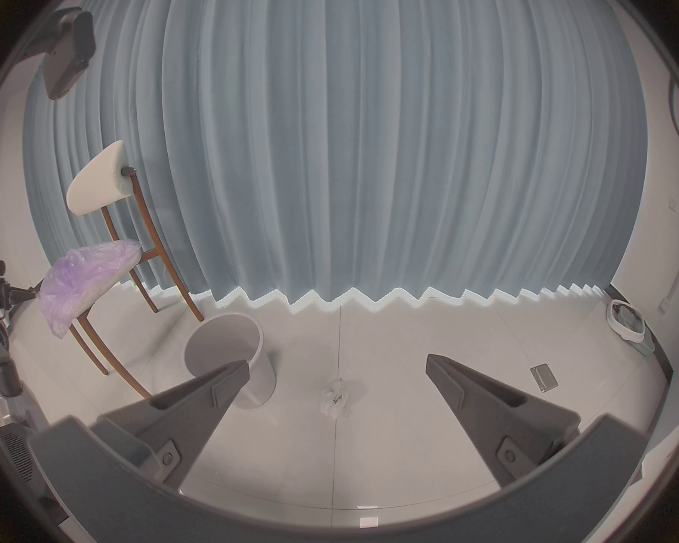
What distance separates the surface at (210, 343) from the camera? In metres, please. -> 0.499 metres or so.
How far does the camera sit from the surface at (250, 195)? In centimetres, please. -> The camera is 67.3 centimetres from the surface at (250, 195).
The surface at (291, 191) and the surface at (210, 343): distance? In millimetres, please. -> approx 565 millimetres
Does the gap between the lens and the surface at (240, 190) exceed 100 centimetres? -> no
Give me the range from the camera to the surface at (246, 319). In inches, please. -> I'd say 20.1 inches.
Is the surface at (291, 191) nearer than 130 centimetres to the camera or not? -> yes
